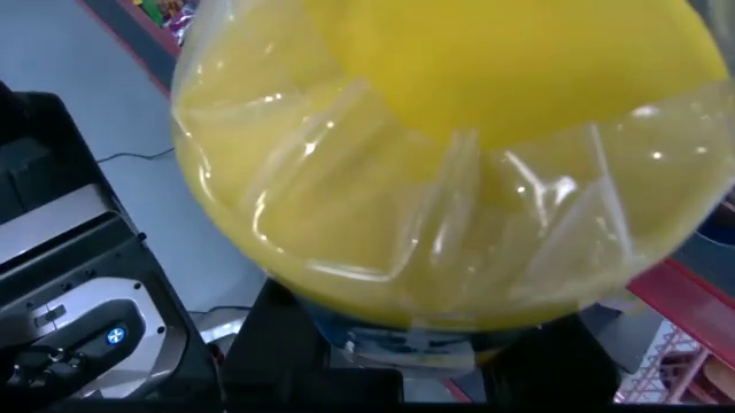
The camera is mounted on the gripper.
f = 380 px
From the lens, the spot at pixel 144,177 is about 145.1 cm away.
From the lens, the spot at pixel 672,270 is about 25.0 cm away.
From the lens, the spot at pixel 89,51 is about 180.2 cm away.
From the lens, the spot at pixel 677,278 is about 25.0 cm away.
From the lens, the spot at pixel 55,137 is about 49.6 cm away.
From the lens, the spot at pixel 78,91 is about 168.0 cm away.
